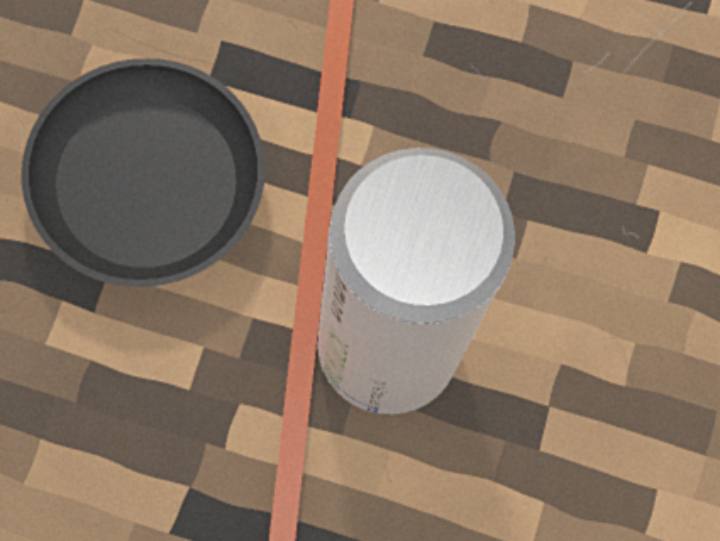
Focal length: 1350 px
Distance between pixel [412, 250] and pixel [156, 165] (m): 0.17 m
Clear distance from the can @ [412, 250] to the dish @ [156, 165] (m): 0.04 m
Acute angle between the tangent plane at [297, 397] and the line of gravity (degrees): 90 degrees
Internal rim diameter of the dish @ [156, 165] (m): 0.09 m
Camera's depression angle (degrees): 72 degrees
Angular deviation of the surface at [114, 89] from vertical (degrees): 41 degrees
